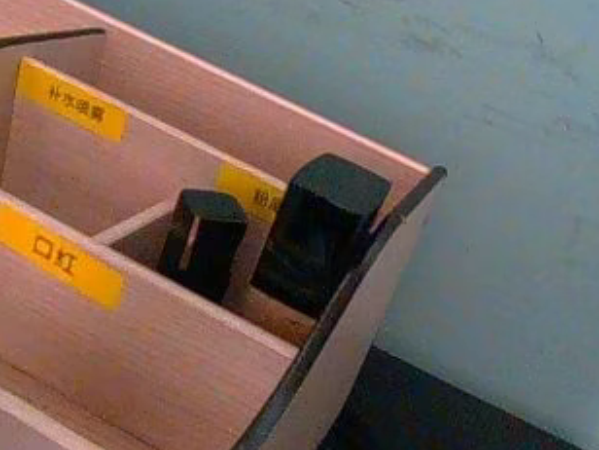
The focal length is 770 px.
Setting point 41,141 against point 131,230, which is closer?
point 131,230

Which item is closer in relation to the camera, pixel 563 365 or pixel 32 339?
pixel 32 339

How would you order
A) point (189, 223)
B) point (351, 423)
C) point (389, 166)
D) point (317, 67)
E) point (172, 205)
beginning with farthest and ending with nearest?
point (317, 67) > point (351, 423) > point (389, 166) > point (172, 205) > point (189, 223)

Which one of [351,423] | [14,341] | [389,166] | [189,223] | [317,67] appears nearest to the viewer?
[189,223]

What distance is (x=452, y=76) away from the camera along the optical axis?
0.388 metres

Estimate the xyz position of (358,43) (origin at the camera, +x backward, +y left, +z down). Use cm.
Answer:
(-40.0, -3.1, -9.4)

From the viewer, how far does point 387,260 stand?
270 mm

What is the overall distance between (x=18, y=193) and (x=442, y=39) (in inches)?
8.35

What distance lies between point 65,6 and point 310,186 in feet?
0.603

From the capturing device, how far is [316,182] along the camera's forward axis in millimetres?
238

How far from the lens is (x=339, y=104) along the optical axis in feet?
1.362

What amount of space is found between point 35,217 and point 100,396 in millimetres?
64

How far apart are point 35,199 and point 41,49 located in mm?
61

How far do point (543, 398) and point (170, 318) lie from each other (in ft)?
0.899

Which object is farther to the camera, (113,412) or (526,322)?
(526,322)

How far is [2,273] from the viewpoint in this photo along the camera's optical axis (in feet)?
0.862

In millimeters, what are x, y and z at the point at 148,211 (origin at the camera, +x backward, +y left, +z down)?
(-286, 55, -5)

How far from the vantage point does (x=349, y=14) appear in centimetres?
39.7

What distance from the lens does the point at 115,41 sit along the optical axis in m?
0.350

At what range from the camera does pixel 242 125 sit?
1.107 ft

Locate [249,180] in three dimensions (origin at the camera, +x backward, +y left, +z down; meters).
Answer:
(-0.284, 0.018, -0.016)

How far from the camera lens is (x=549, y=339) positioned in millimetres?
419

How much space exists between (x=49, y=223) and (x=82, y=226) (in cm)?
7.3
